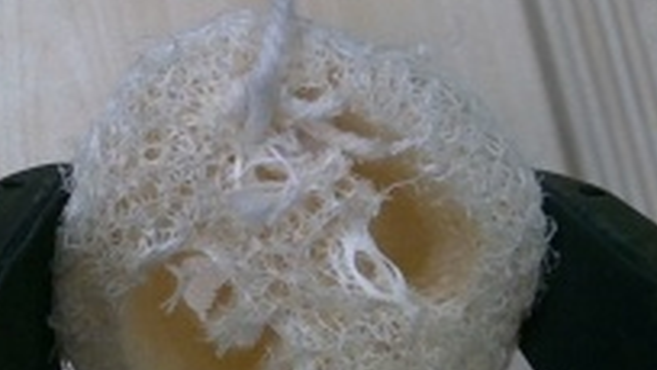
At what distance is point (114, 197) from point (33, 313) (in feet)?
0.053

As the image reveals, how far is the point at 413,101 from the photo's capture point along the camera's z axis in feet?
0.258

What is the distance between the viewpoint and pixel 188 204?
2.89 inches

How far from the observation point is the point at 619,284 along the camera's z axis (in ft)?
0.258

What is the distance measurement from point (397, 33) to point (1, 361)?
16.1 centimetres

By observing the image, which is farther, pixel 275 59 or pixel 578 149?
pixel 578 149

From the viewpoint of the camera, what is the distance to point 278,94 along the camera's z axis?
0.075 metres

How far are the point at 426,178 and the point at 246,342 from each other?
0.026 m

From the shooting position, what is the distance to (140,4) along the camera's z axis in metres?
0.202

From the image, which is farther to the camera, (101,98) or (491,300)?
(101,98)

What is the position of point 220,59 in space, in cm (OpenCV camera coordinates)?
(-1.2, -1.4, 7.6)

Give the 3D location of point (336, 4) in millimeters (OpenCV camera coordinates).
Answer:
(2, -53, 206)

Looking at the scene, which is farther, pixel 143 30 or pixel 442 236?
pixel 143 30

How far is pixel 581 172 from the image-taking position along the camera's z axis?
20.7 cm

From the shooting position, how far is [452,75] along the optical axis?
0.206 m

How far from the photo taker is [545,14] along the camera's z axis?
20.9 centimetres

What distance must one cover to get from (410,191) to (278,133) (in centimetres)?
1.6

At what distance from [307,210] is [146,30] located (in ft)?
0.477

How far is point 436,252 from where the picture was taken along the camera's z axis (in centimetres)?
8.1

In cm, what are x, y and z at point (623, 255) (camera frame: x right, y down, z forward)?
(3.0, 0.7, 7.9)
